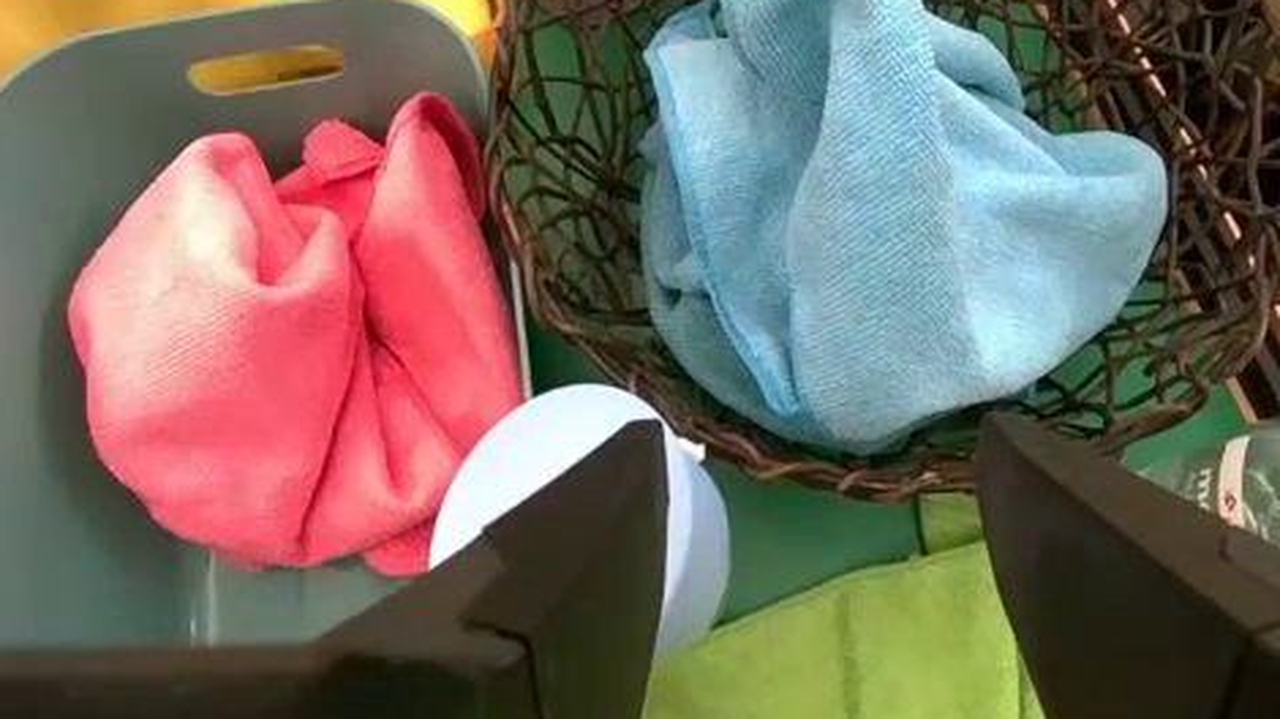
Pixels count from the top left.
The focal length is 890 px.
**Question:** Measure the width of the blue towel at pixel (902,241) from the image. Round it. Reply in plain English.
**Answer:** Roughly 8 inches.

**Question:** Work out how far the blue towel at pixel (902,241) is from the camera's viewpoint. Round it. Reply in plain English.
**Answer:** Close to 10 inches.

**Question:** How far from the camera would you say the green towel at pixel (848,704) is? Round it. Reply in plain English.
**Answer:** It's about 14 inches away.

